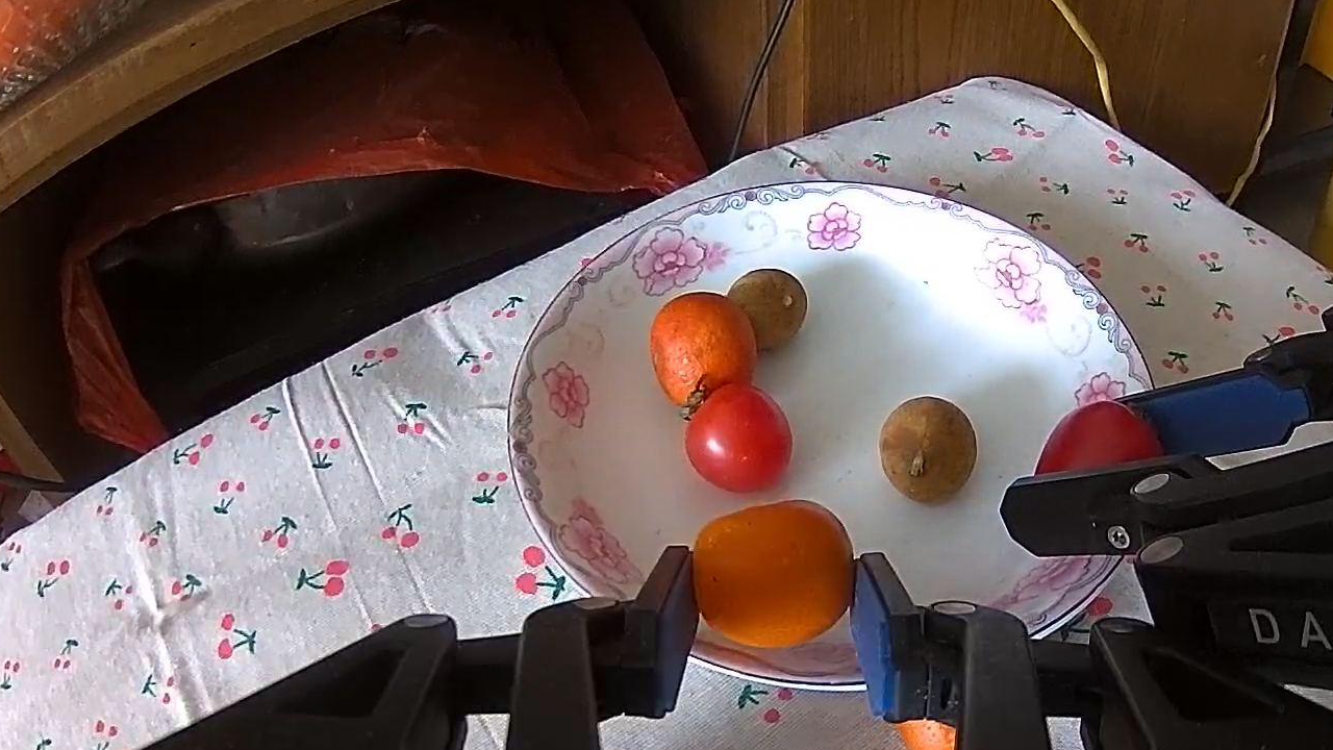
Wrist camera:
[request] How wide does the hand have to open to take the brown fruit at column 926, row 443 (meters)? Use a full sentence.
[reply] The span of the brown fruit at column 926, row 443 from edge to edge is 0.028 m.
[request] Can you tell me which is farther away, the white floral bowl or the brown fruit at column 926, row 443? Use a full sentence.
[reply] As for the white floral bowl and the brown fruit at column 926, row 443, the farther away is the white floral bowl.
